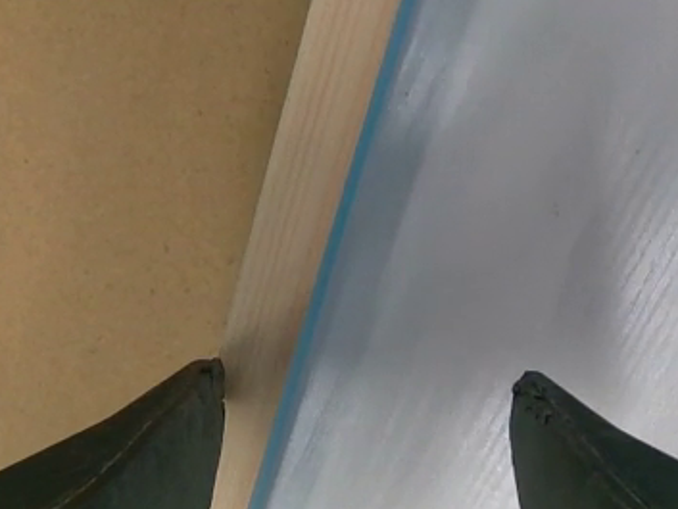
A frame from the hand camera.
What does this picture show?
Two dark gripper fingers are over a brown board-like surface, a pale wooden strip with a thin blue edge, and a shiny grey surface.
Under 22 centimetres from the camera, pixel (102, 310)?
yes
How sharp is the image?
Somewhat soft and blurry
